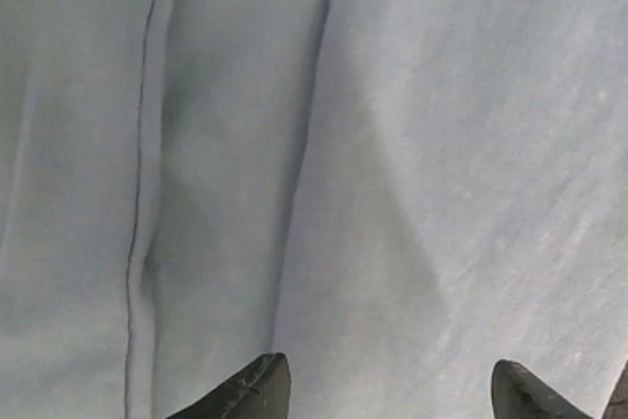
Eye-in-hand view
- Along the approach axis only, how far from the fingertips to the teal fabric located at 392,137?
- 4.9 centimeters
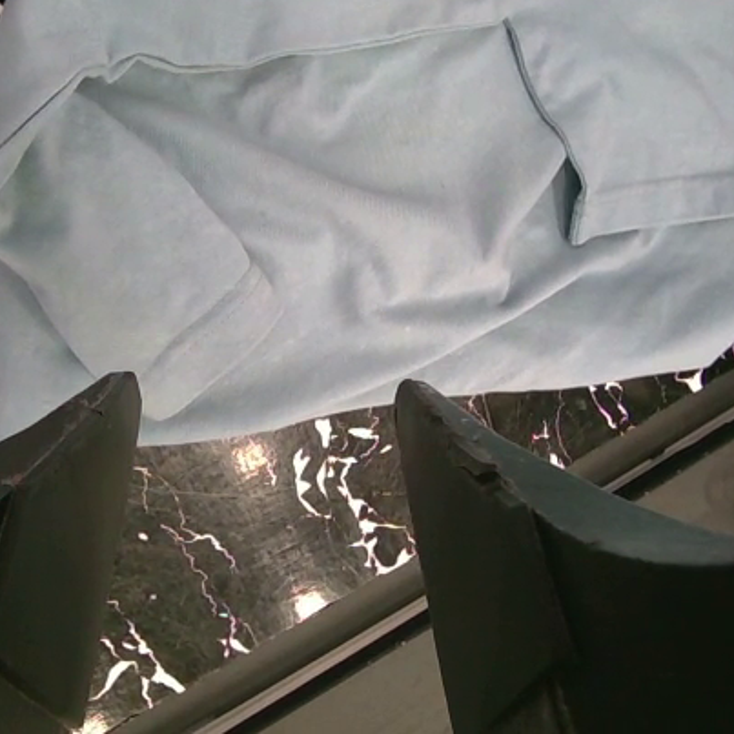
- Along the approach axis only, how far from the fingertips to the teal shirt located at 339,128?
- 16.7 centimeters
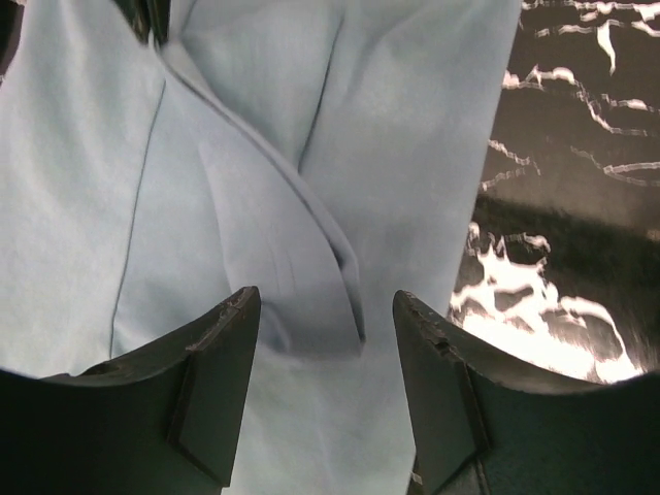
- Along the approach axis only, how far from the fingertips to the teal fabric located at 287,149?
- 8.2 centimeters
